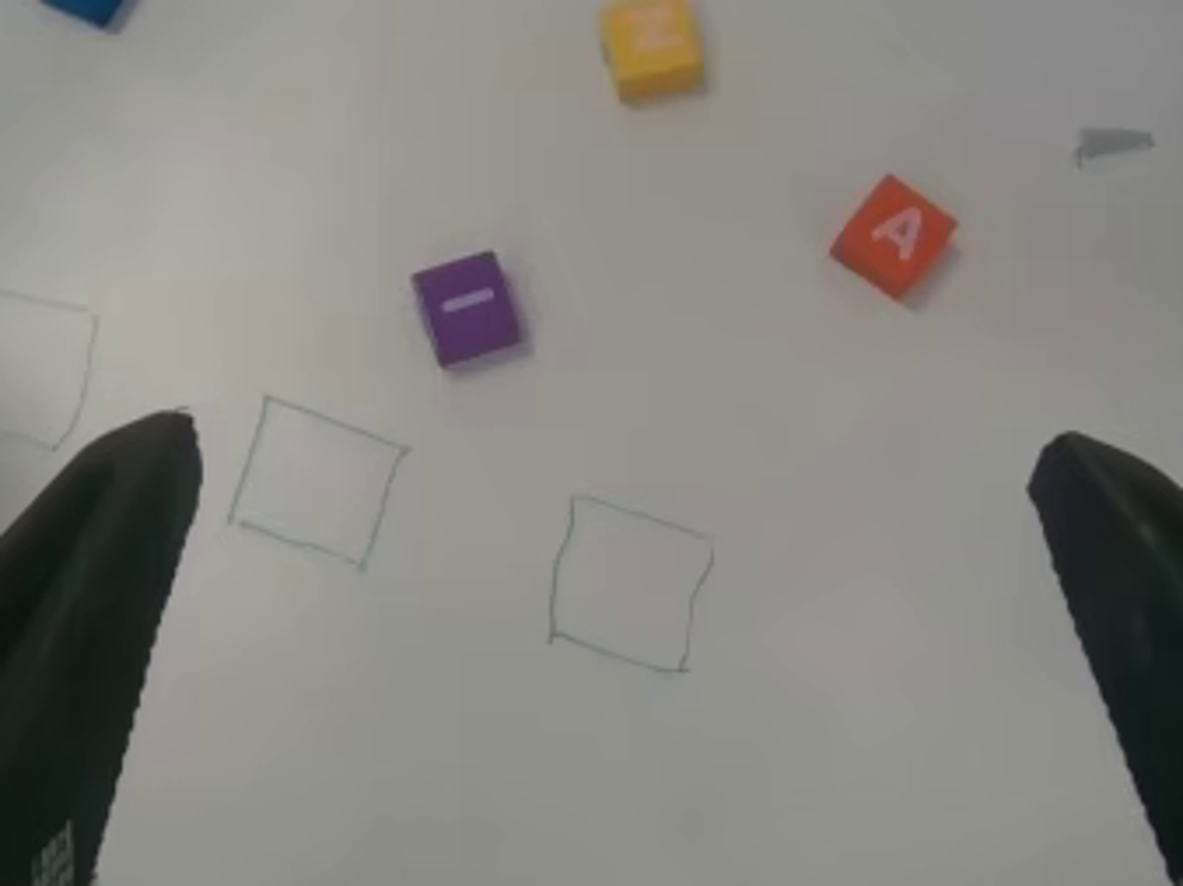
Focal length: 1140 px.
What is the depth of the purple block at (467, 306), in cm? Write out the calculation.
True size ≈ 3.2 cm
Opposite edges: (454, 264), (482, 354)
Size in the image = √((482 − 454)² + (354 − 264)²) = 94 px
Depth = focal length × true size ÷ size in the image = 1140 × 3.2 ÷ 94 = 38.8 cm
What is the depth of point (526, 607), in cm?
37.9
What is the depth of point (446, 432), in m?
0.389
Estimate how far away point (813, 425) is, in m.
0.388
